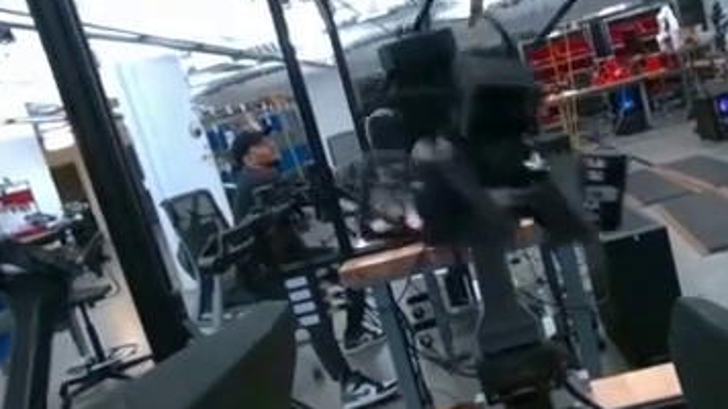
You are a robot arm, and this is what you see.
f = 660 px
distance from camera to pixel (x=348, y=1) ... 5.35 m
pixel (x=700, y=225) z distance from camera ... 3.95 m
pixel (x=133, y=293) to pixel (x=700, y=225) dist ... 3.99 m
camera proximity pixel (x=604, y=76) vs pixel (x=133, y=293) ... Pixel (x=133, y=293)
